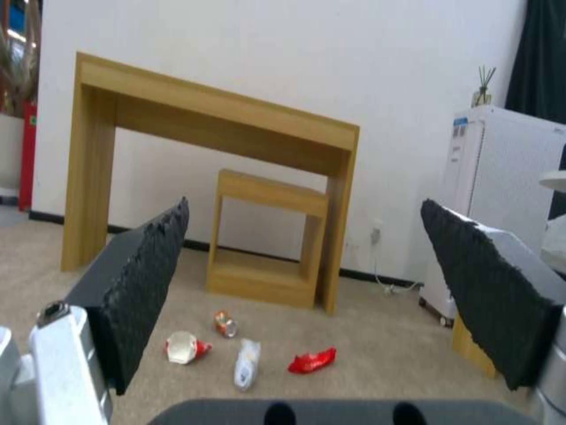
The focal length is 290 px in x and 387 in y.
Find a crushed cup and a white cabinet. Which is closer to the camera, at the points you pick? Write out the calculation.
Crushed cup: pixel (184, 347), depth ≈ 97.2 cm
White cabinet: pixel (495, 195), depth ≈ 163.2 cm
Comparison: 97.2 < 163.2
Closer to the camera: crushed cup
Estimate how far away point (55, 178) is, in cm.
185.4
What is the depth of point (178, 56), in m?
1.893
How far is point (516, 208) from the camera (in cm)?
165.0
